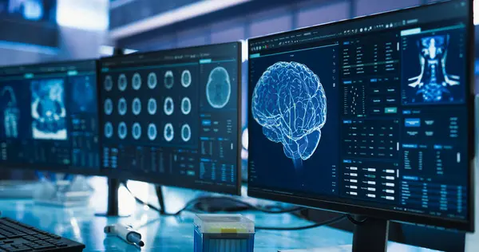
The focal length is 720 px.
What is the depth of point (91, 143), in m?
2.343
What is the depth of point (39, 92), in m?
2.477
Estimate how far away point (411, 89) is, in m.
1.575
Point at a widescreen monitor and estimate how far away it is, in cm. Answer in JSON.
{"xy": [173, 117], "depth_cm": 212.1}
